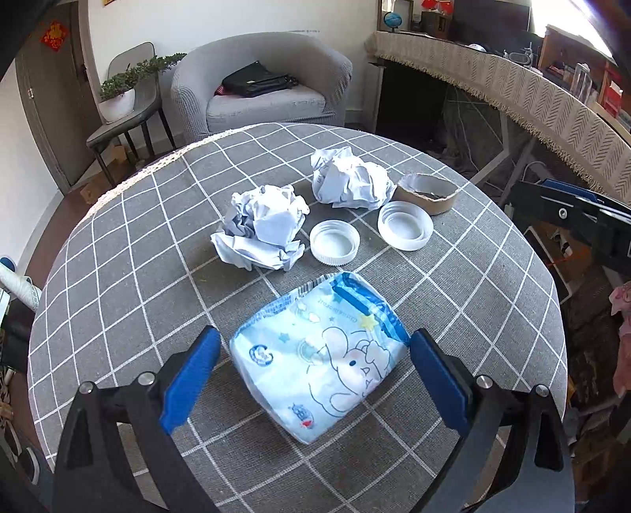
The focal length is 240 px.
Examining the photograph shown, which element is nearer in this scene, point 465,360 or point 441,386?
point 441,386

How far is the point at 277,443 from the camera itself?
90 mm

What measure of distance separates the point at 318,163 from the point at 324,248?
0.069 meters

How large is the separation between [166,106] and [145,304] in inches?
61.67

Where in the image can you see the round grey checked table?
(129, 283)

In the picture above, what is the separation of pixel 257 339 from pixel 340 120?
1.061m

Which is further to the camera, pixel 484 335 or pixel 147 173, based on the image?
pixel 147 173

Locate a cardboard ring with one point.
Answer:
(427, 193)

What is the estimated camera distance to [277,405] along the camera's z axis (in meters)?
0.085

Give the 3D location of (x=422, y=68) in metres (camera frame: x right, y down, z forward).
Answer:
(0.482, -0.859, 0.739)

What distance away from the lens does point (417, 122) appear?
123.1 centimetres

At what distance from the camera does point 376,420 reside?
0.096m

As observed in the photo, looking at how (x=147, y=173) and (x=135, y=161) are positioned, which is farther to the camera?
(x=135, y=161)

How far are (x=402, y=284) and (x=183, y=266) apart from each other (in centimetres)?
14.3

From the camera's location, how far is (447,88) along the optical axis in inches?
40.47

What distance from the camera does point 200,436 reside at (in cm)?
8.8

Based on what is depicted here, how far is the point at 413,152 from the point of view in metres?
0.242

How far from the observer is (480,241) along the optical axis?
0.532 ft

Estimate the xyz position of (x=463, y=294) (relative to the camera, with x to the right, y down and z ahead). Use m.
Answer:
(0.098, 0.021, 0.136)
